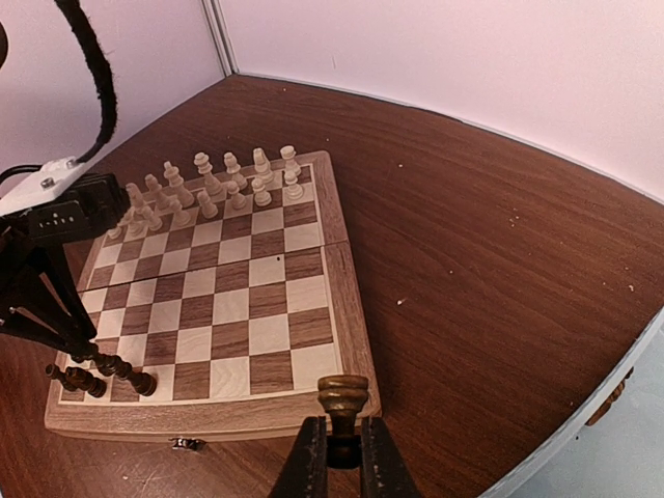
farther from lens, the point at (546,123) or the point at (576,406)	The point at (546,123).
the point at (614,352) vs the point at (396,201) nearer camera	The point at (614,352).
nearer item, the point at (383,169) vs the point at (471,121)	The point at (383,169).
viewer distance to the point at (396,126)	0.451 m.
distance the point at (471,121) to the point at (383,169)	0.187 m.
